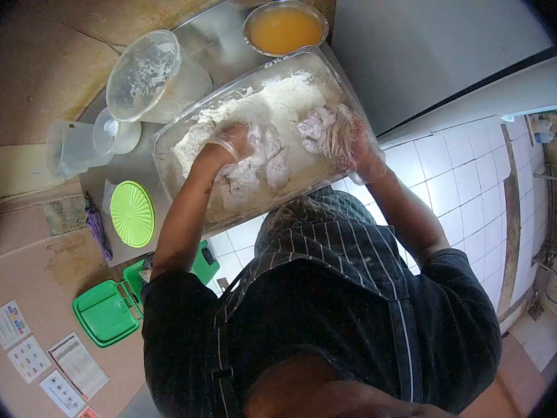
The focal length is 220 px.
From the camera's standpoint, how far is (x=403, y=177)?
1413 millimetres

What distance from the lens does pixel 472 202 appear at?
128.2 centimetres

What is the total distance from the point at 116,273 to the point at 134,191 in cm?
106.2

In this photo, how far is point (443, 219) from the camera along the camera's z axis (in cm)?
137.8

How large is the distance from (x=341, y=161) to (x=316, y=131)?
0.085 metres

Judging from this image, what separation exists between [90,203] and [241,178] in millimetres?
811

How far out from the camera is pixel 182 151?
596mm

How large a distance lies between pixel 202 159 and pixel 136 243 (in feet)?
1.867

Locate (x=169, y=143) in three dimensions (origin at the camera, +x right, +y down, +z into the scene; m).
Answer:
(-0.324, -0.197, 0.559)

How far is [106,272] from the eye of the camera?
1.206 m

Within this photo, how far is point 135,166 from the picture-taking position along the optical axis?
692 mm

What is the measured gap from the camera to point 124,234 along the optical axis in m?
0.700

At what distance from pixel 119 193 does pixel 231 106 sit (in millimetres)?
557

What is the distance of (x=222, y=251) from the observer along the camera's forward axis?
152.9cm

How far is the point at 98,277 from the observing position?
1162mm

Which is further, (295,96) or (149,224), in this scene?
(149,224)

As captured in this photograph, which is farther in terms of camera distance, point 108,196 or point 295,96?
point 108,196

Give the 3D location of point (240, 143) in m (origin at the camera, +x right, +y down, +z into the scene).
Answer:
(-0.073, -0.125, 0.392)

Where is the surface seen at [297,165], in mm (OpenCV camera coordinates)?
(50, -114, 552)

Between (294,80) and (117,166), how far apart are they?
736 millimetres
